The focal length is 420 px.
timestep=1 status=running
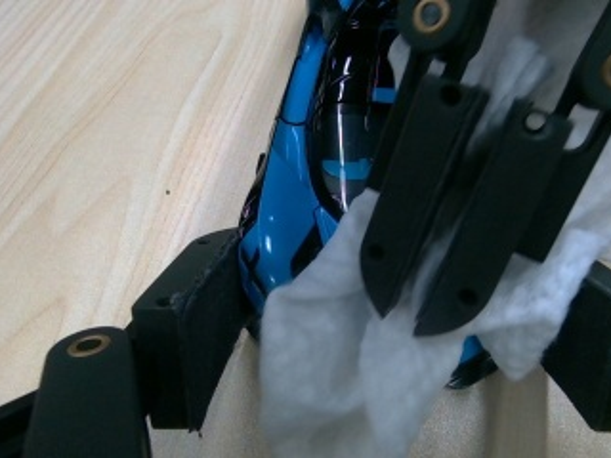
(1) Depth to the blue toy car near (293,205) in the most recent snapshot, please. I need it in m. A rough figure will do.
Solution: 0.09 m
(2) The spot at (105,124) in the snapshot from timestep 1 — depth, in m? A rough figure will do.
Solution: 0.15 m
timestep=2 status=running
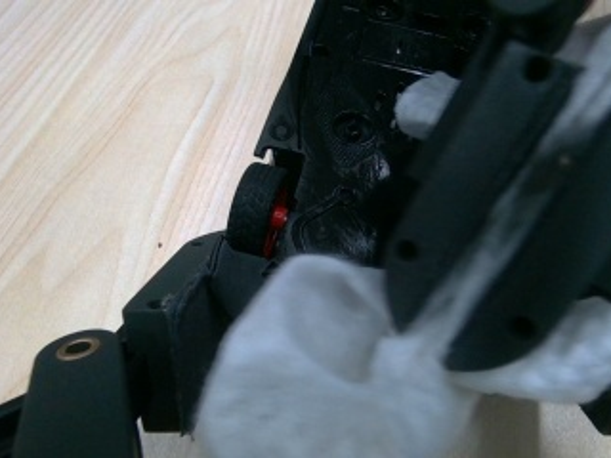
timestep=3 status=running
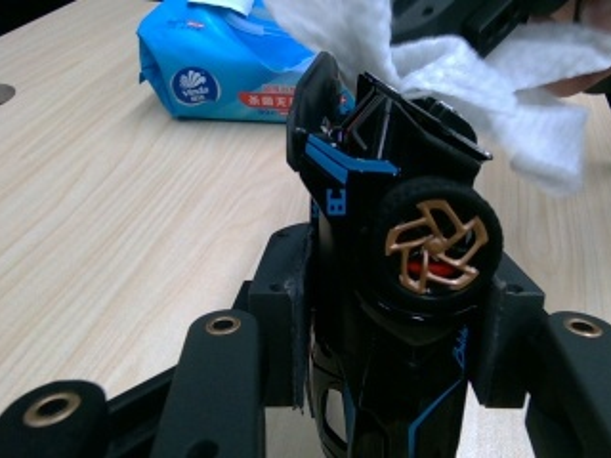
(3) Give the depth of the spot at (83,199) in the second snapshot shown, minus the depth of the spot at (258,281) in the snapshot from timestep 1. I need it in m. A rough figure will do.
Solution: 0.06 m
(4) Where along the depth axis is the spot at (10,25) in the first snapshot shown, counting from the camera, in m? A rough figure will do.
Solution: 0.19 m
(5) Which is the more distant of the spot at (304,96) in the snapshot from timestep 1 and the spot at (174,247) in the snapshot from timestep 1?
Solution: the spot at (174,247) in the snapshot from timestep 1
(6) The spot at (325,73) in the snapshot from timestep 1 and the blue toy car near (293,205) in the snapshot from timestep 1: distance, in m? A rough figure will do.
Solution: 0.04 m
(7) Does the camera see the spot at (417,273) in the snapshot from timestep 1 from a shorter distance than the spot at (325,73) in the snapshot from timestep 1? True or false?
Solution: true
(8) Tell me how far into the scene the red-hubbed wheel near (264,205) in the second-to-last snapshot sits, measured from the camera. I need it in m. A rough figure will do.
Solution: 0.08 m
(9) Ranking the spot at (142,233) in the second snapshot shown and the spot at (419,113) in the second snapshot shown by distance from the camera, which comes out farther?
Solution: the spot at (142,233) in the second snapshot shown
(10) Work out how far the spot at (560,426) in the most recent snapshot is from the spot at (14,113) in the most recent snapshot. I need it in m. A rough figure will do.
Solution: 0.41 m
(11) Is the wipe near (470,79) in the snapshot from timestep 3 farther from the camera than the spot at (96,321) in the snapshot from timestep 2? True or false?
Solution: false
